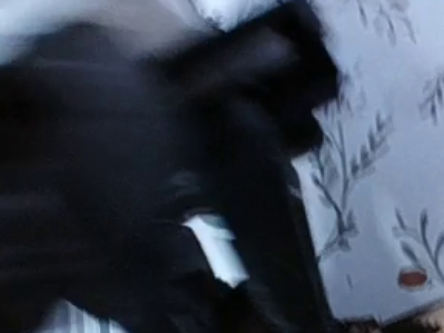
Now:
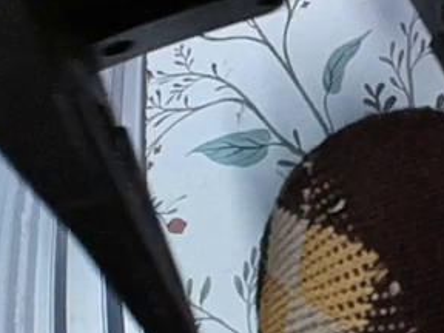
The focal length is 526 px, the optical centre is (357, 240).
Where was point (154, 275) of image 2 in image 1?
moved
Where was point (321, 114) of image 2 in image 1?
hidden
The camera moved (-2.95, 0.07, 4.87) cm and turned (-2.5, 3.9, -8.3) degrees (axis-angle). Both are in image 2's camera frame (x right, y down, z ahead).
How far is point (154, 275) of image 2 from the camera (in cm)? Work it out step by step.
In image 1: it moved, so can't triangulate
Depth ≈ 8.4 cm
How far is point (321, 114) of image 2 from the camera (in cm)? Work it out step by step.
In image 1: hidden, so can't triangulate
Depth ≈ 16.4 cm
